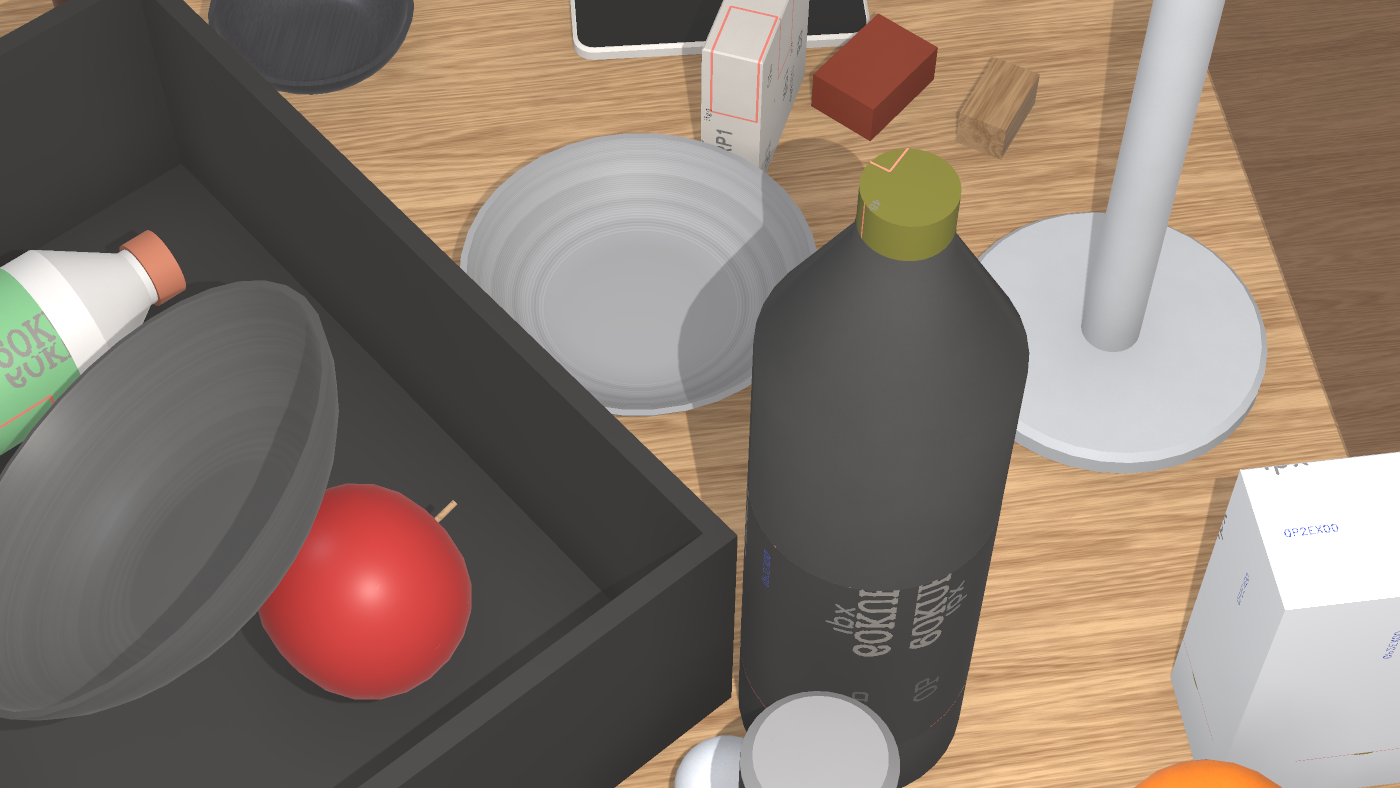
What depth does the camera see the spot at [314, 142] at? I need it in inches. Digits only.
=> 38.5
What's the distance to the box seen at [752, 75] from the camera position? I need it in inches. Digits only.
=> 41.6
From the camera, how far is the bowl seen at [313, 39]? I need it in inches. Digits only.
=> 46.0
distance camera the block seen at [874, 77]
I need it in inches. Digits only.
=> 44.6
What's the distance between the spot at [137, 238] and the block seen at [874, 77]? I need it in inches. Digits only.
=> 13.5
Say how far the spot at [350, 773] is from the box seen at [752, 75]. I need it in inches. Digits only.
=> 13.5
Guess how far the spot at [1119, 82] is from the lens. I need it in inches. Digits only.
=> 45.8
So how far away from us is the spot at [785, 263] in this picture? I need it in inches. Digits only.
=> 42.3
